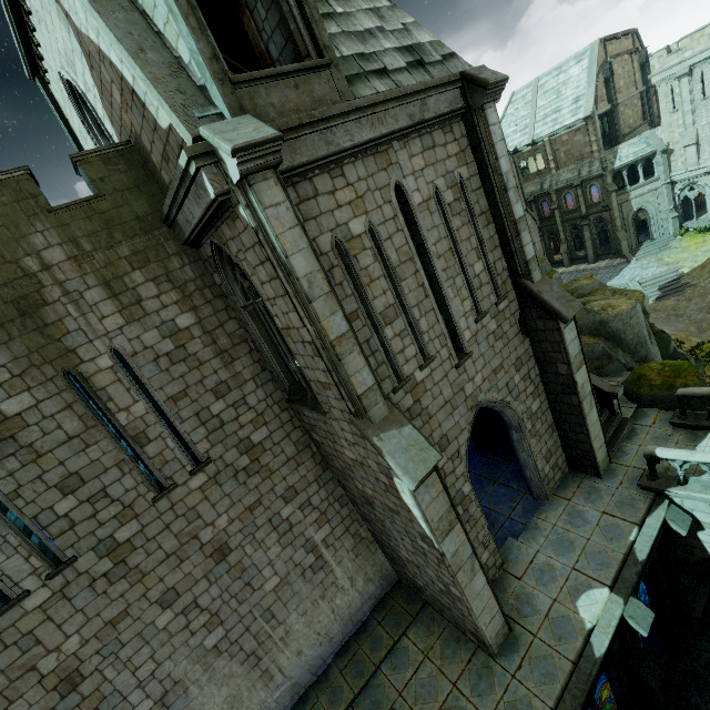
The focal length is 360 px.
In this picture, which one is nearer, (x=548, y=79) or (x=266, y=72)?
(x=266, y=72)

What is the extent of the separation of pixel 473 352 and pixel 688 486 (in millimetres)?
7430

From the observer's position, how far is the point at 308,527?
10453 mm

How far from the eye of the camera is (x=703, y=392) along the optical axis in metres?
11.4

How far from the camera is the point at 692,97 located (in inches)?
1233

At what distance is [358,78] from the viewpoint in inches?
287

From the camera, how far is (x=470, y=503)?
983cm

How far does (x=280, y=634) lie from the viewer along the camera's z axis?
388 inches

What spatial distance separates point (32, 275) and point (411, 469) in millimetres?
8540

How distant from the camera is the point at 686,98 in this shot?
31531 mm

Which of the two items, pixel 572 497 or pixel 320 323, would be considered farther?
pixel 572 497

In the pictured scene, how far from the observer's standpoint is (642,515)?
10.4 meters

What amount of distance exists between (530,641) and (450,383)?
677 centimetres

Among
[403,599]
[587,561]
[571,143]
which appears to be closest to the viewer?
[587,561]

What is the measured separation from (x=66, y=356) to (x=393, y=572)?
36.8ft

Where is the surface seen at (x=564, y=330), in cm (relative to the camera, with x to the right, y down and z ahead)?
(602, -72, 1022)

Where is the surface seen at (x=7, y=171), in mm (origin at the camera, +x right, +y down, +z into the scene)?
(-6781, -3580, 6922)

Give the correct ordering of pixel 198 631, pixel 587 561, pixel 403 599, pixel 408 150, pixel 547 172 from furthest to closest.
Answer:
pixel 547 172, pixel 403 599, pixel 587 561, pixel 198 631, pixel 408 150

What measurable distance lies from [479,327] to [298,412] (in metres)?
5.57

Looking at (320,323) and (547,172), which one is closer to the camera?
(320,323)

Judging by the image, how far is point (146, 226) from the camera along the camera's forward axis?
825cm

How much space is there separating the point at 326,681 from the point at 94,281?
12.2 metres

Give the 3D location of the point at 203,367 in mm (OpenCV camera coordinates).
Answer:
(-3862, 325, 9055)
